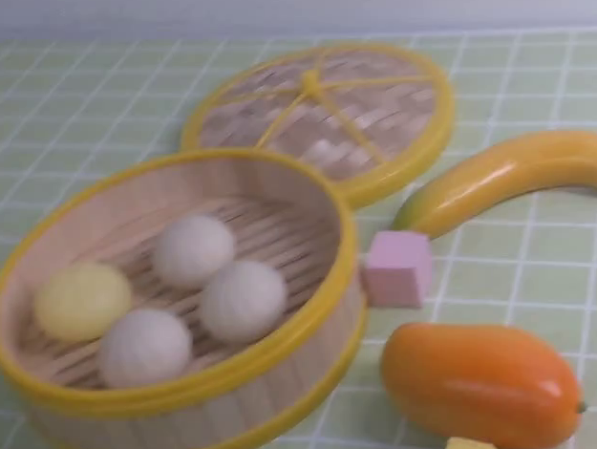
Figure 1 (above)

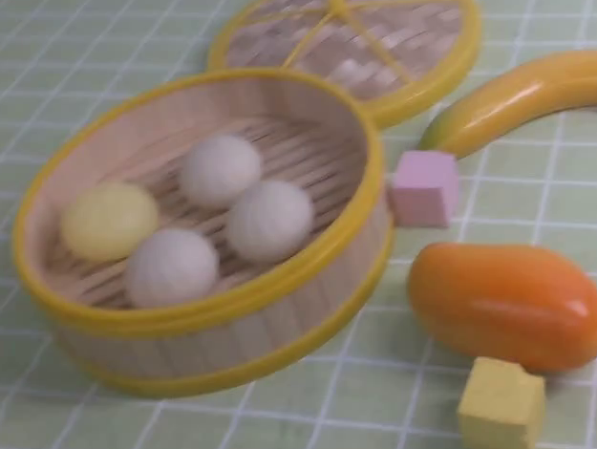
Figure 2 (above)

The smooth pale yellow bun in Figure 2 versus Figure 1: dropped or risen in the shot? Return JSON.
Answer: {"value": "risen"}
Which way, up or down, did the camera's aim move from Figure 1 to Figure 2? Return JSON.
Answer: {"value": "down"}
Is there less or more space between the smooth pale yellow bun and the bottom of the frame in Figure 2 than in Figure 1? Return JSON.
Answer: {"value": "more"}
